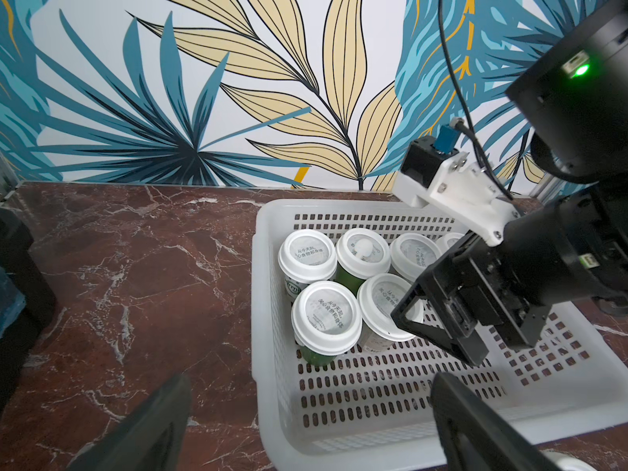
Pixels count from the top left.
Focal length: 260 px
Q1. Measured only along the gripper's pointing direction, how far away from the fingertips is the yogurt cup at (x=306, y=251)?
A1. 21.9 cm.

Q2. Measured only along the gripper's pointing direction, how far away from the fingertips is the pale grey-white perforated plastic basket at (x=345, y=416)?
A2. 10.3 cm.

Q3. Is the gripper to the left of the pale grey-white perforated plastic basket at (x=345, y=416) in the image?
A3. Yep.

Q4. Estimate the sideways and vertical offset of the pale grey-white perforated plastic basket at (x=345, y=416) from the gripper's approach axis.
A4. Right by 3.8 cm, then down by 19.5 cm.

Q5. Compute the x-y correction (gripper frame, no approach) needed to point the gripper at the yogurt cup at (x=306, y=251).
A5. Left by 0.4 cm, then down by 7.6 cm.

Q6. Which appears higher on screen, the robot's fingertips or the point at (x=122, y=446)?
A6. The robot's fingertips.

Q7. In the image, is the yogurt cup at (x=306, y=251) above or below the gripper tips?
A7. Above.

